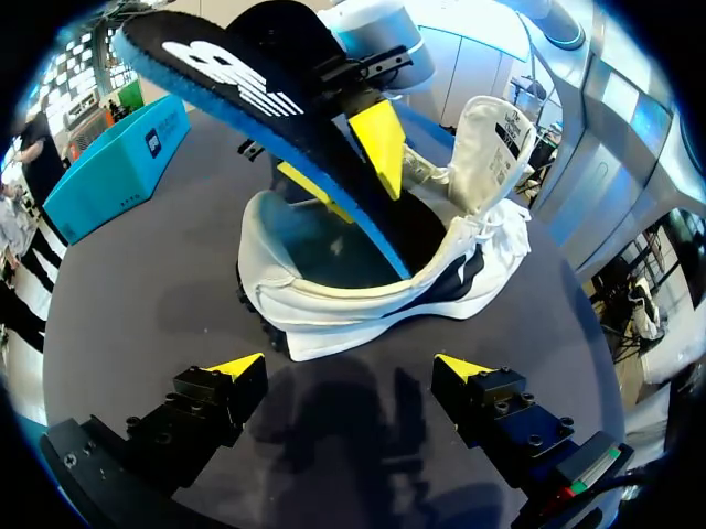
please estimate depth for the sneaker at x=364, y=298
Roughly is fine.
5 in

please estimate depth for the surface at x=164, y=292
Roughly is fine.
8 in

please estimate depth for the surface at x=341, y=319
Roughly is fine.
5 in

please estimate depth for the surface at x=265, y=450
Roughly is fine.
5 in

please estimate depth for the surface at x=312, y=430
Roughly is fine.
6 in

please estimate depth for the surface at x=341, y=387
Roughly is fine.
7 in

